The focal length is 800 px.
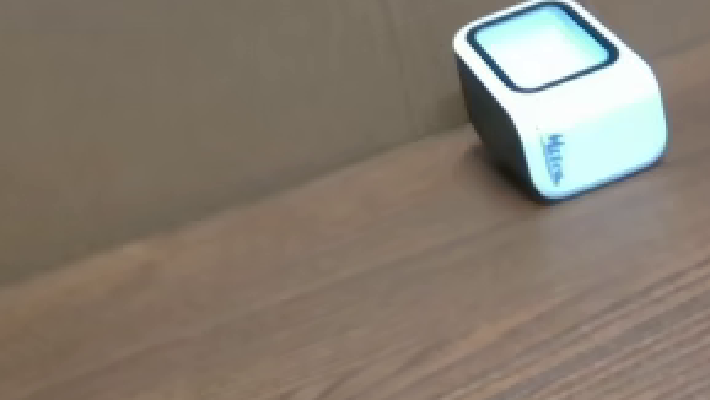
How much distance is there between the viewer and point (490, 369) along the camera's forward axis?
14.68 inches

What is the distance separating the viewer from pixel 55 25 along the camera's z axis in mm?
561

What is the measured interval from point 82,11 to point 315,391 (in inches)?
13.16

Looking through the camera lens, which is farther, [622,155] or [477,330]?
[622,155]

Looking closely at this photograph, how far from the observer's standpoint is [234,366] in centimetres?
42.5

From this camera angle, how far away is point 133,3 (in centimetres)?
56.8

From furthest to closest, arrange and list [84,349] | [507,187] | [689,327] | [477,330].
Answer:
[507,187] → [84,349] → [477,330] → [689,327]

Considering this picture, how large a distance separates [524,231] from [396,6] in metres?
0.221

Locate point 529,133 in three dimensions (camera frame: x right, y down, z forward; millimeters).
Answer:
(100, -38, 481)

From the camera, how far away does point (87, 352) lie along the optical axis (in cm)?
47.8

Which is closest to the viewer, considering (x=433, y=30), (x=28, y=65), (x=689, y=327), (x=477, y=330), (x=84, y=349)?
(x=689, y=327)

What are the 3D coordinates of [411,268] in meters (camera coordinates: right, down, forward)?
(0.032, 0.041, 0.472)

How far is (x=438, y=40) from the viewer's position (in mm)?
625

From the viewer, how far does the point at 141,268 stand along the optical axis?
0.565m

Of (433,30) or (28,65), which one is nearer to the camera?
(28,65)

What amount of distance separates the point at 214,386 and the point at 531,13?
1.046 feet

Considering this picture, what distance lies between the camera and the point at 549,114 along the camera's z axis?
481mm

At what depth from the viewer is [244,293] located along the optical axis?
495 mm

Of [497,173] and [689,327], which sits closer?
[689,327]

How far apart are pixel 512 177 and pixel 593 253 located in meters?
0.111

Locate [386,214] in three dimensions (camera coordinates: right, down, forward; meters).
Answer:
(0.020, 0.011, 0.538)

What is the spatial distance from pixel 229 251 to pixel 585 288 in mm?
248

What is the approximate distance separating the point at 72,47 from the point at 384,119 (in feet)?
0.788
